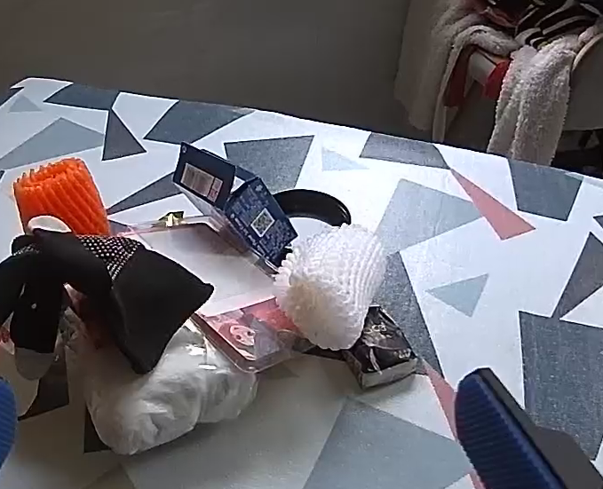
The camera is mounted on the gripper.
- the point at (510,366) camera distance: 41.1 cm.
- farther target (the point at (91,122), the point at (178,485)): The point at (91,122).
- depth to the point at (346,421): 37.1 cm.
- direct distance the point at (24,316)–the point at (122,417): 8.5 cm.
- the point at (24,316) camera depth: 29.8 cm.
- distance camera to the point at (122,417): 30.3 cm.
